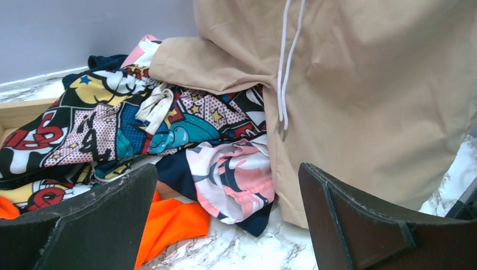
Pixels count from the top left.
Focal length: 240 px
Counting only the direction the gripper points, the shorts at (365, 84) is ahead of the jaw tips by 16.9 cm.
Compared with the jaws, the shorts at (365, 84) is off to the right.
